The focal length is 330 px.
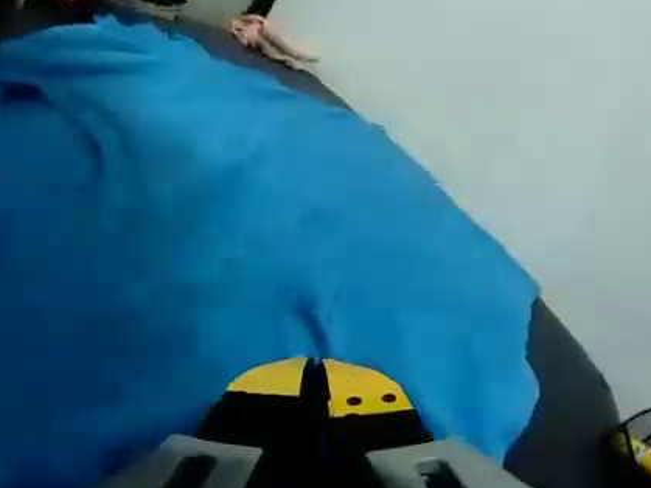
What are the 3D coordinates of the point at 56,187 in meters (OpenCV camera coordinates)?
(-0.116, -0.021, 0.105)

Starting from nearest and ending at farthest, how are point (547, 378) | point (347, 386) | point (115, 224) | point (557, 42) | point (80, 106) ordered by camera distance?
point (347, 386) < point (115, 224) < point (80, 106) < point (547, 378) < point (557, 42)

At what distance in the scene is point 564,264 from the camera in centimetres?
48.7

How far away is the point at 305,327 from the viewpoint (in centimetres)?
14.1

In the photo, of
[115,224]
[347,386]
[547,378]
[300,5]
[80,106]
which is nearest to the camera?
[347,386]

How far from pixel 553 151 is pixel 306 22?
0.732 meters

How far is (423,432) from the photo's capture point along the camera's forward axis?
0.070 m

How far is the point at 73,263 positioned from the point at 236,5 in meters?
1.083

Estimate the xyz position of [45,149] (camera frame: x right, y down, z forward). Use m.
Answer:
(-0.134, -0.040, 0.110)

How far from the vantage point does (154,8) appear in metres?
0.407

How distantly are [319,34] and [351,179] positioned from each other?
2.251 ft

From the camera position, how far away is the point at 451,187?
2.020 ft

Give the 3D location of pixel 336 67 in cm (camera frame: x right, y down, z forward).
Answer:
(2.9, -44.3, 74.4)

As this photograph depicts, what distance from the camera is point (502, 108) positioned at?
1.728 feet

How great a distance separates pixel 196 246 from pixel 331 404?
3.54 inches

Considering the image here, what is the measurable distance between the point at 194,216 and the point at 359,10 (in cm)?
80.0

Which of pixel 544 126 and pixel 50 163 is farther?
pixel 544 126

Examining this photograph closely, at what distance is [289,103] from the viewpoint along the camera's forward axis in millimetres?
377

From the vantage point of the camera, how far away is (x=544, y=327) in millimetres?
386

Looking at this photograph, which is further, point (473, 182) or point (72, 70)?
point (473, 182)

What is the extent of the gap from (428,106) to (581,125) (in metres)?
0.327

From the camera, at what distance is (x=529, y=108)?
1.623ft

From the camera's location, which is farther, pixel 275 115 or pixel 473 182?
pixel 473 182
